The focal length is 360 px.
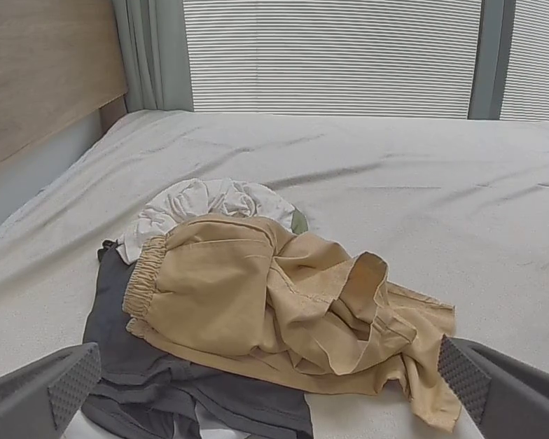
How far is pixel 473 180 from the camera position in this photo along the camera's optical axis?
865 mm

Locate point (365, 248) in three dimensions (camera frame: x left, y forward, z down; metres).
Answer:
(-0.158, 0.632, 0.051)

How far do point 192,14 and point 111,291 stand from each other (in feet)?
4.063

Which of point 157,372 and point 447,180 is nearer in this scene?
point 157,372

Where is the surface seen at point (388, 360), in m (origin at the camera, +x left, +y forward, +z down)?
(-0.130, 0.399, 0.163)

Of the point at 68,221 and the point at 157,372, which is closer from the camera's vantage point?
the point at 157,372

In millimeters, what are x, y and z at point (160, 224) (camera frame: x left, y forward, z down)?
(183, 574, 10)

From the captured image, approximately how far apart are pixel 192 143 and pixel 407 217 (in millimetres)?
658

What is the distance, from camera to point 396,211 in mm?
735

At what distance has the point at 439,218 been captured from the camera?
0.715 m

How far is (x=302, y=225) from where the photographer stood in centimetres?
67.5

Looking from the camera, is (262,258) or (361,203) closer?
(262,258)

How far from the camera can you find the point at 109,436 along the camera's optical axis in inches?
10.86

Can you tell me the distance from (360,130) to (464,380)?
1217 mm

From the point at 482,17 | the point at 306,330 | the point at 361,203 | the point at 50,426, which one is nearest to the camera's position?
the point at 50,426

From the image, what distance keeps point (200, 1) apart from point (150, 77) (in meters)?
0.370

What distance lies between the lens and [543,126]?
4.611ft

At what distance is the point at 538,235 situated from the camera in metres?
0.646

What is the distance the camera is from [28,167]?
0.768 meters

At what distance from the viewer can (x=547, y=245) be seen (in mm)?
617

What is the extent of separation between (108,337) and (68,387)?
356 mm

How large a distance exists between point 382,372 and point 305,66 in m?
1.310

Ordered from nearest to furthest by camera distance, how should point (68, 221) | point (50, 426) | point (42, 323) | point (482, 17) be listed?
point (50, 426) < point (42, 323) < point (68, 221) < point (482, 17)
